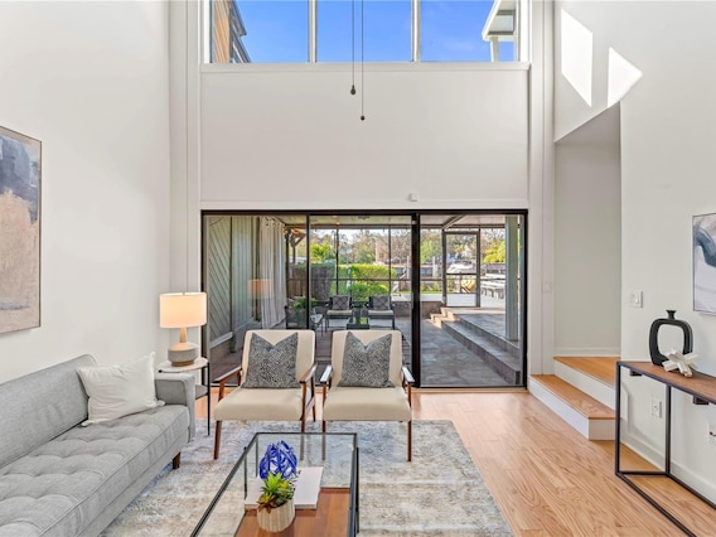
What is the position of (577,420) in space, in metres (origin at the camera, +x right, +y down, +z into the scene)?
(2.00, 1.38, 3.54)

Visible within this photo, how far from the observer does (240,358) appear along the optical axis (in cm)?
480

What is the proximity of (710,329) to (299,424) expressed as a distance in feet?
10.4

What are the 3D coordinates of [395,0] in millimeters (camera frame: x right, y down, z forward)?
(466, -3334, 4876)

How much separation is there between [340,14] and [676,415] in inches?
208

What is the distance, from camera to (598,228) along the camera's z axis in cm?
466

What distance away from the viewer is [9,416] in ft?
7.12

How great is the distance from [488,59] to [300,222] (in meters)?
3.01

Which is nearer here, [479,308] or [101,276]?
[101,276]

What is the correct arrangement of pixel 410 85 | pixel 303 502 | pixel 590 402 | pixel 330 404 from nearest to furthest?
pixel 303 502 → pixel 330 404 → pixel 590 402 → pixel 410 85

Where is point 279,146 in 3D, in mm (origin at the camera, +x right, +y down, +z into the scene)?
(-937, -1451, 4683)

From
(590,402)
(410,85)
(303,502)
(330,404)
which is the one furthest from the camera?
(410,85)

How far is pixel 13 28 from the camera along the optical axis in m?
2.59

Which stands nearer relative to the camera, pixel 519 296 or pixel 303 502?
pixel 303 502

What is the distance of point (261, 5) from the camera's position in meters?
4.95

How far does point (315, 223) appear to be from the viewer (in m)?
4.78

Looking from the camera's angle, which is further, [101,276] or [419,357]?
[419,357]

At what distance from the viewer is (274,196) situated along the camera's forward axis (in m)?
4.69

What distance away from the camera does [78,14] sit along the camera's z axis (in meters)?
3.20

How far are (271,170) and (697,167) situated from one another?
3928mm

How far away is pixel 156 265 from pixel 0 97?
220 cm

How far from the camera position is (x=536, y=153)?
15.2ft

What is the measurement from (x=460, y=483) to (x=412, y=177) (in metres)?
3.24
